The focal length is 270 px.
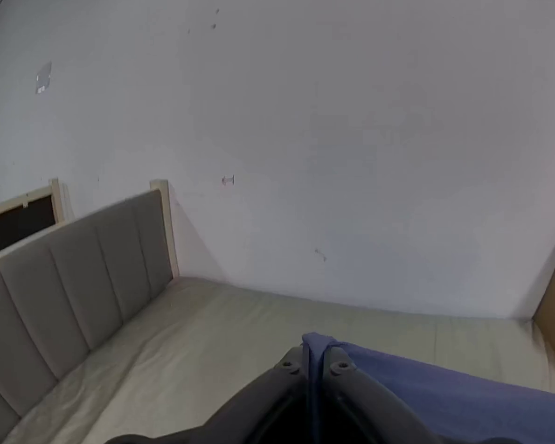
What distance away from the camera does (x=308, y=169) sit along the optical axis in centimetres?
79.3

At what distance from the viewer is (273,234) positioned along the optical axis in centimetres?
89.5

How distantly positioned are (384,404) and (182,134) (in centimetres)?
98.1

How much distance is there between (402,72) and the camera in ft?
2.023

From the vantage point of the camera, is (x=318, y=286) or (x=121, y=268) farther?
(x=318, y=286)

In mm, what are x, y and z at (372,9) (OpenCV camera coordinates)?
(249, -635, 579)

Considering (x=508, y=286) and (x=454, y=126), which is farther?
(x=508, y=286)

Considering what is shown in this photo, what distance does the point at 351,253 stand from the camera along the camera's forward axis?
0.830 m

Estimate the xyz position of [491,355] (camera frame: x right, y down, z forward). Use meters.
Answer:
(0.637, 0.409, 0.550)

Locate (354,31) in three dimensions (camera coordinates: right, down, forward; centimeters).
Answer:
(20.0, -55.9, 62.1)

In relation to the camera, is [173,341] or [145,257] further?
[145,257]

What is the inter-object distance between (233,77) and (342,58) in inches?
13.51

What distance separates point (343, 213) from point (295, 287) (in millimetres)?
326

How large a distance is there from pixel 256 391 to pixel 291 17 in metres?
0.901

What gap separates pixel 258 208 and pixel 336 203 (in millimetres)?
259

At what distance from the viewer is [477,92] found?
1.822 ft

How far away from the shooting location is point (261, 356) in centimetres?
64.8

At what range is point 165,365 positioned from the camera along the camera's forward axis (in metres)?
0.592

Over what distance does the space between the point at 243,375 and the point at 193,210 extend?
24.02 inches

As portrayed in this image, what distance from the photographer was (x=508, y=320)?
2.259ft

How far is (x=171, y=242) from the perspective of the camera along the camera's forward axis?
101.2 cm
